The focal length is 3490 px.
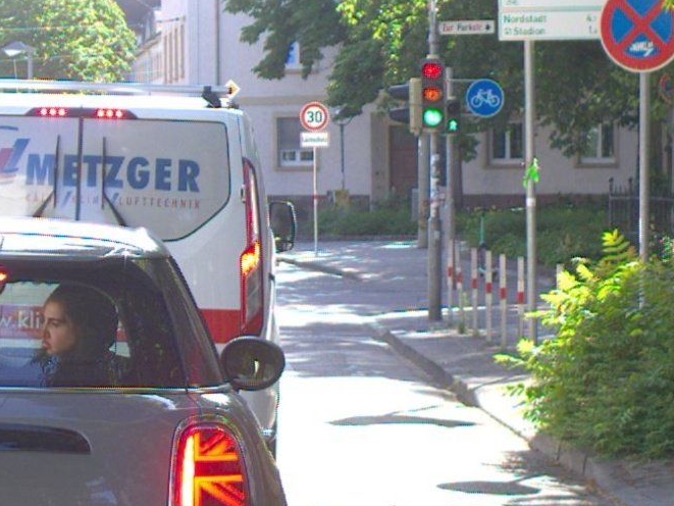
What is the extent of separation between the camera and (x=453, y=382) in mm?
29555

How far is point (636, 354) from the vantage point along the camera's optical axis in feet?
69.4

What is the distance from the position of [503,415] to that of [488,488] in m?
7.10

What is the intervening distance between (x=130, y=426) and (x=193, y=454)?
0.17 meters

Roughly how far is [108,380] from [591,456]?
12.8 m

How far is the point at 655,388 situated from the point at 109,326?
11509 mm

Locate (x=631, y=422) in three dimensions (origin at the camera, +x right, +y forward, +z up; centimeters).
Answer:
(171, 2044, -98)

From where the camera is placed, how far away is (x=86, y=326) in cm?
922

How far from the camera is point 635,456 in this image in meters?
20.2

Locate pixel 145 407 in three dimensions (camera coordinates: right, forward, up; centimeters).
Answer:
(-46, 845, -37)

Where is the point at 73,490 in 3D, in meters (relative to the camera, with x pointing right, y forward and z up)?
(-0.63, 8.31, -0.56)

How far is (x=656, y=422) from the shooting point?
20.3 meters

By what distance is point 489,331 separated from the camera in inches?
1438

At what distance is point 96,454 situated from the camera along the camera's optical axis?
8403 mm

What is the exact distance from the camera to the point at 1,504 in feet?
27.2

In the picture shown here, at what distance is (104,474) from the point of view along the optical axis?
27.4 feet
